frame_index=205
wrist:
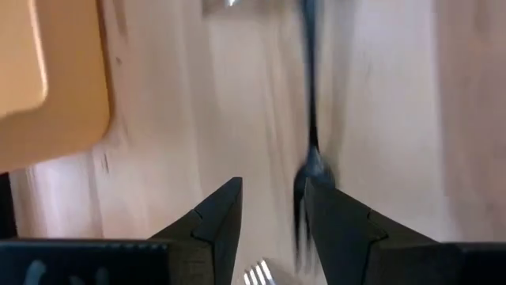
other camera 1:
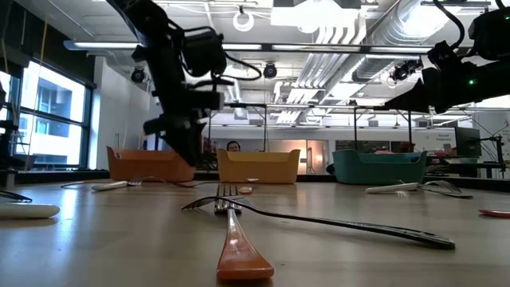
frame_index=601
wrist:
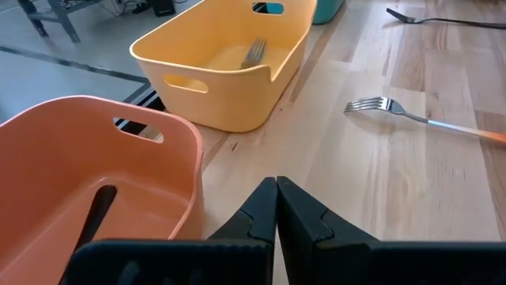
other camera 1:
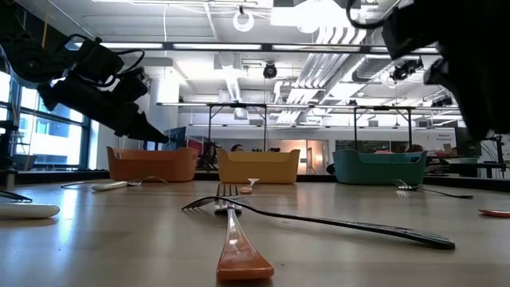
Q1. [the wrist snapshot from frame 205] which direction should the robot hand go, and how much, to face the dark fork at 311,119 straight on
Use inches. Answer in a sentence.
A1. Centering the claw on the dark fork at 311,119 means moving it 0.9 inches to the right and 0.8 inches up.

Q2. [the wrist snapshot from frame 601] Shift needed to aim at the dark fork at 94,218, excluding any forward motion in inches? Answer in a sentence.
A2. Aligning the claw with the dark fork at 94,218 in the tool frame takes 5.5 inches to the left and 2.7 inches down.

